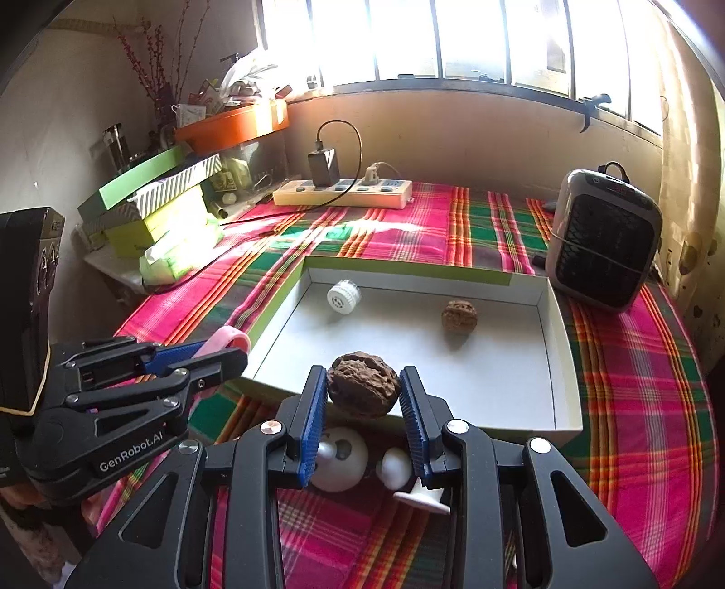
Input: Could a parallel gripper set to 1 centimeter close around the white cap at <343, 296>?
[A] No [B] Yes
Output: [A]
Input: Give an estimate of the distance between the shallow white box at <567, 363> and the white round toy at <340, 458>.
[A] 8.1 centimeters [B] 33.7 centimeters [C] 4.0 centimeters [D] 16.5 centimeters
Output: [D]
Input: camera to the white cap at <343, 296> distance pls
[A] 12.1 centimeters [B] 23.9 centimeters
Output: [B]
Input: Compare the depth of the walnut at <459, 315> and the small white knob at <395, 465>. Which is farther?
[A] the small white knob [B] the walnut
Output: [B]
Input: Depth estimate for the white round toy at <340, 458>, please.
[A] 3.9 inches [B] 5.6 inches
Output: [B]
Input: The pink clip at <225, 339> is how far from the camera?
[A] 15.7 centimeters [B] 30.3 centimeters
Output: [A]
